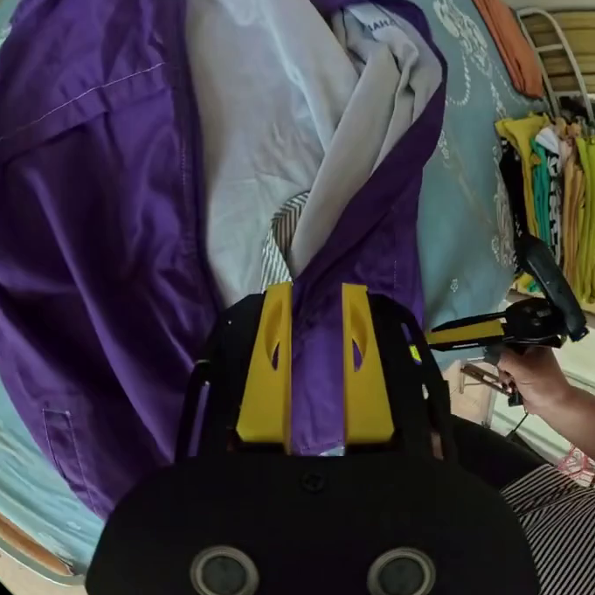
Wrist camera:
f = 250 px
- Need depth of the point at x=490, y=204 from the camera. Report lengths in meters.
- roughly 0.351 meters
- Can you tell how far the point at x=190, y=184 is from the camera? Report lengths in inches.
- roughly 6.4 inches
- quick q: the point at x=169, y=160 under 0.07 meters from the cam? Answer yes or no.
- no
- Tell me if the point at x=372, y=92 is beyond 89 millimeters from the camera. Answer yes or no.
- yes
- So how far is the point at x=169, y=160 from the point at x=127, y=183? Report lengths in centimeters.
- roughly 3.4 centimeters
